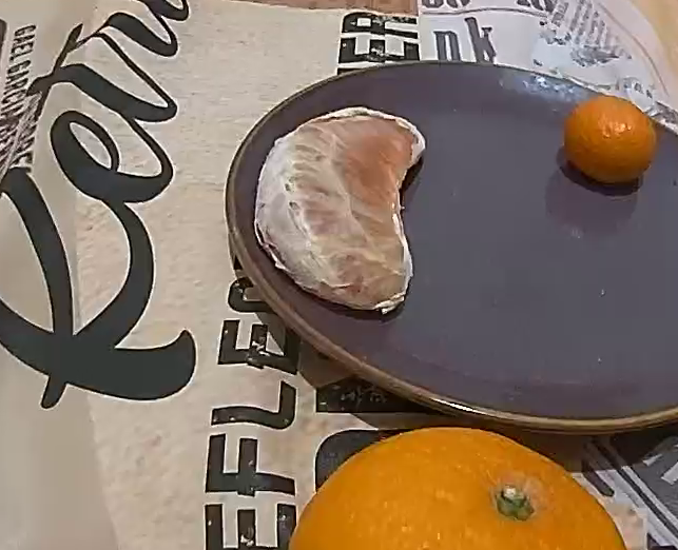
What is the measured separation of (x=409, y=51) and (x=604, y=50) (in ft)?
0.369

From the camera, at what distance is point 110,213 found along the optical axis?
0.221m

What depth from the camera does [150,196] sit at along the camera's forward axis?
0.229 metres

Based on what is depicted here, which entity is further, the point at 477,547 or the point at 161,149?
the point at 161,149

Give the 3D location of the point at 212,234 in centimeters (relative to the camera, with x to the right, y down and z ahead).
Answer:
(-4.2, -1.4, 21.4)

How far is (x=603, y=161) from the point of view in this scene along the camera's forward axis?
0.234m

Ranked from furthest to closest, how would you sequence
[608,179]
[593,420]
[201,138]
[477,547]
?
[201,138] → [608,179] → [593,420] → [477,547]

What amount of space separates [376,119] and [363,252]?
7.3cm

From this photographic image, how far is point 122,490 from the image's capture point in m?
0.151

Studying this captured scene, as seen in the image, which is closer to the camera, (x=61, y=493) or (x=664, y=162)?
(x=61, y=493)

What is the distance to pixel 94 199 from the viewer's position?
22.6 cm

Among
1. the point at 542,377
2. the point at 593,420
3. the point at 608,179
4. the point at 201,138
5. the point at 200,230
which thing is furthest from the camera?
the point at 201,138

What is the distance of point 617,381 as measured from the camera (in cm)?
17.1

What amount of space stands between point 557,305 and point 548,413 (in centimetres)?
5.1

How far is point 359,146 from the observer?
0.690 feet

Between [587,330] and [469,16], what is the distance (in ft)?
0.779

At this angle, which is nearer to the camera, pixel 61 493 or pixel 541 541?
pixel 541 541

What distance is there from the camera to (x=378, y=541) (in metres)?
0.093

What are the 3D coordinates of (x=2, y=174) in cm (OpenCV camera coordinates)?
(-12.9, -4.3, 22.3)

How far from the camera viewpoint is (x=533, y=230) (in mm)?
221

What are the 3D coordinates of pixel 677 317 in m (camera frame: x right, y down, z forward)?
(0.109, 0.011, 0.190)

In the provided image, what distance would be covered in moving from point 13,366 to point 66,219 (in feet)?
0.204

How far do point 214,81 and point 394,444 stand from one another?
0.743 ft
